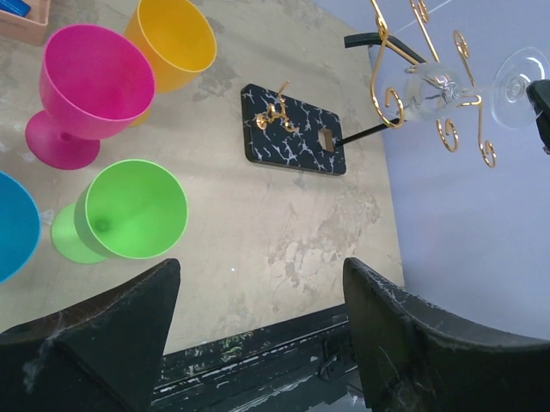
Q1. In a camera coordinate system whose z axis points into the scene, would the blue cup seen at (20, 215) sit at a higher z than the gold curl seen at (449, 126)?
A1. no

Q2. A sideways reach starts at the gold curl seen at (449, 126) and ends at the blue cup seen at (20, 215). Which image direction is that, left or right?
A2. left

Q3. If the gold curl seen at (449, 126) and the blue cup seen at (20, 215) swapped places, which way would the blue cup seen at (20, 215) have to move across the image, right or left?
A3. right

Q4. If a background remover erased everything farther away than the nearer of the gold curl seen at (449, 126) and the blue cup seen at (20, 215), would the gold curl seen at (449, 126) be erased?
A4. yes

